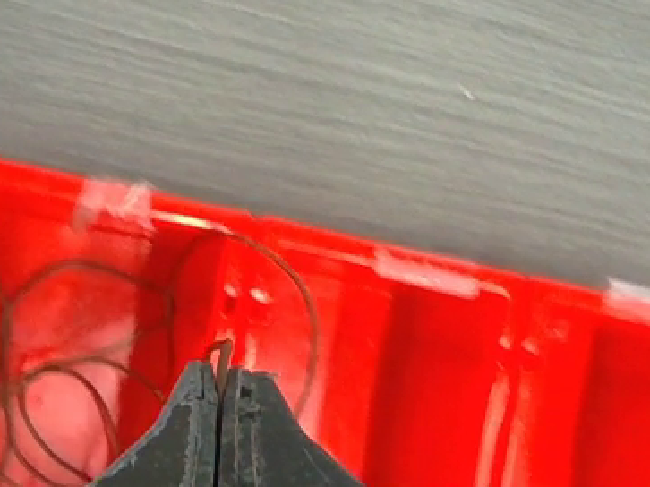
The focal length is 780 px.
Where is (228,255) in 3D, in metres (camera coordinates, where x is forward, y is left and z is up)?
(0.285, 0.036, -0.004)

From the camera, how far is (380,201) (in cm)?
39.7

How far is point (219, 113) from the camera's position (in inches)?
14.40

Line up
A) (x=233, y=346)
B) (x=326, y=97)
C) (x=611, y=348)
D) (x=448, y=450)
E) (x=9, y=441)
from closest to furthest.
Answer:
(x=233, y=346), (x=9, y=441), (x=448, y=450), (x=326, y=97), (x=611, y=348)

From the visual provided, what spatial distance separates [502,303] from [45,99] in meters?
0.216

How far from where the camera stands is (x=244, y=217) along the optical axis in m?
0.287

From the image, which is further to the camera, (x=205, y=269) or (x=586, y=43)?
(x=586, y=43)

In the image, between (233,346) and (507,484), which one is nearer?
(233,346)

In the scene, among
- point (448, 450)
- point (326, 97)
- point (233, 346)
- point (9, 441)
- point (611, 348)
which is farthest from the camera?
point (611, 348)

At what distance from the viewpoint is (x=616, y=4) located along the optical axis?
0.460 metres

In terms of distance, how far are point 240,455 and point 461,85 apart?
351mm

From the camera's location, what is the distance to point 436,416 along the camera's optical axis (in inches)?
14.21

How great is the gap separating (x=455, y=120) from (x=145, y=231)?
7.67 inches

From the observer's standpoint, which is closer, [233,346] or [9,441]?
[233,346]

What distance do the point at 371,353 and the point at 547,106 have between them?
168 mm

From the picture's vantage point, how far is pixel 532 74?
43.6 cm

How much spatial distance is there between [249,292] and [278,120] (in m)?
0.120

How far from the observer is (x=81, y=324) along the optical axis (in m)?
0.336

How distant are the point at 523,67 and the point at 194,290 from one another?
229mm

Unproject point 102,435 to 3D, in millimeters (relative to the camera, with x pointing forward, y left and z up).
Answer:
(338, 101, -87)

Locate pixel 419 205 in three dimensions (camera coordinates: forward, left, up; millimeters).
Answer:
(406, -47, 19)

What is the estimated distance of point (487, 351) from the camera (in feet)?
1.096

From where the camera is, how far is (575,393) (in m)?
0.438
